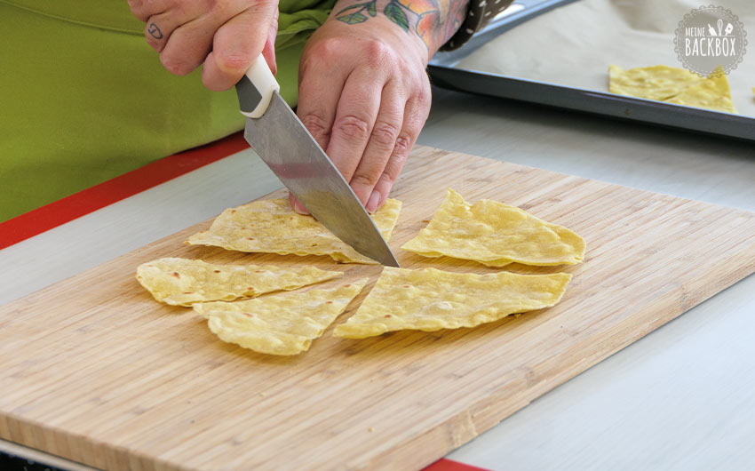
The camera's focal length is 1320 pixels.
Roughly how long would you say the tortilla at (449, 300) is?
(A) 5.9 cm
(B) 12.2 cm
(B) 12.2 cm
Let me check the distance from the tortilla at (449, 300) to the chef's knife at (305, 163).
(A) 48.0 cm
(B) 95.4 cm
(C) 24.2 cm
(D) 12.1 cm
(D) 12.1 cm
